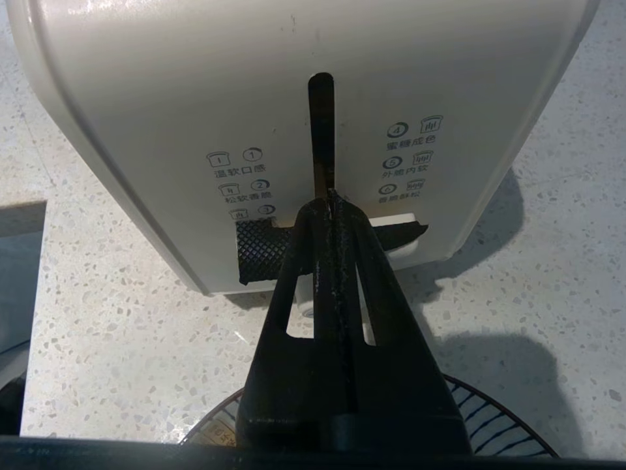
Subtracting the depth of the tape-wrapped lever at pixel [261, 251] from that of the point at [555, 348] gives seventy-six millimetres.
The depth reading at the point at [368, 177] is one hundred twenty-three millimetres.
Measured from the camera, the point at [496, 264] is two hundred twenty-seven millimetres away.
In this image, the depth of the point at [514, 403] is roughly two hundred one millimetres.
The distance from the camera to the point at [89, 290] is two hundred twenty-five millimetres.
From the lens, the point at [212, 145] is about one hundred two millimetres away.
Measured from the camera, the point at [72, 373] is two hundred nine millimetres away.
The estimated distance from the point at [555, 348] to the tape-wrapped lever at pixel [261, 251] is one hundred sixty-three millimetres.
